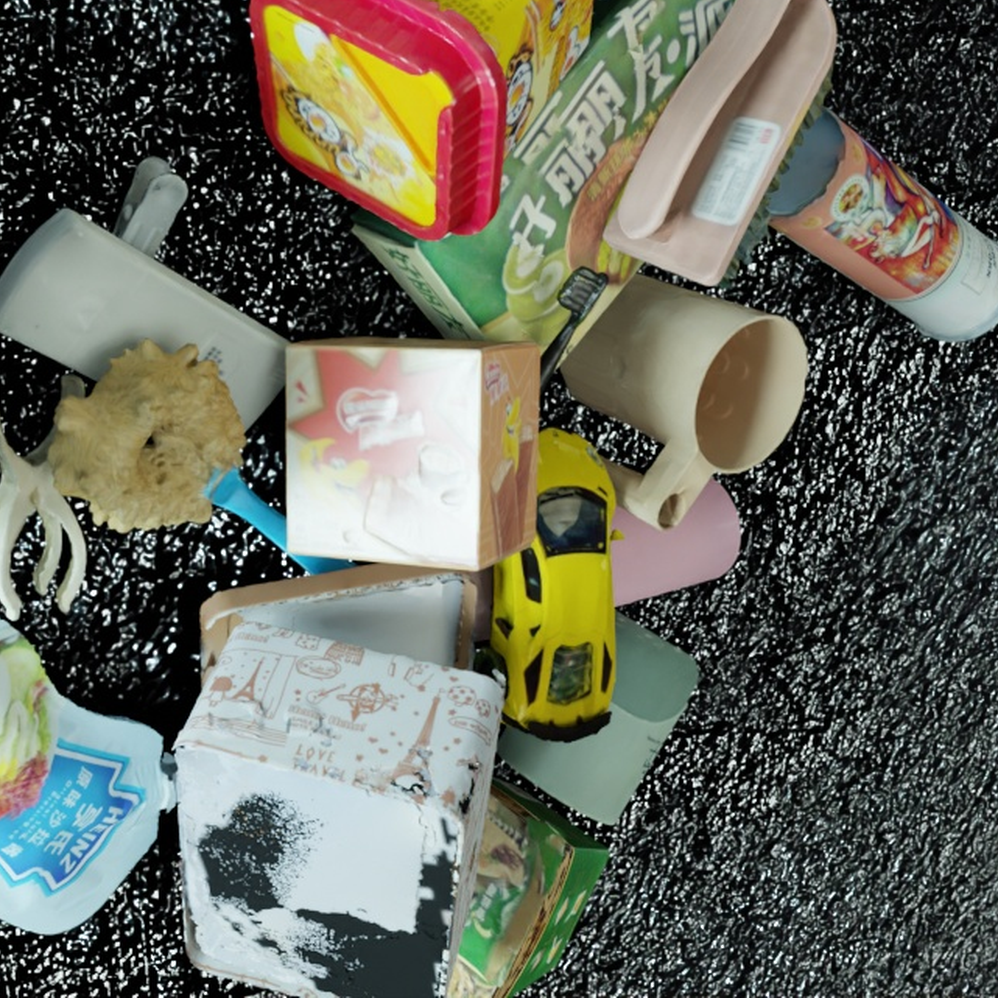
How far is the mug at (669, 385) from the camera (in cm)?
75.2
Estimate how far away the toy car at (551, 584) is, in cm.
70.7
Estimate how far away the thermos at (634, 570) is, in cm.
78.3
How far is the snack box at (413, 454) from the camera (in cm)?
63.8
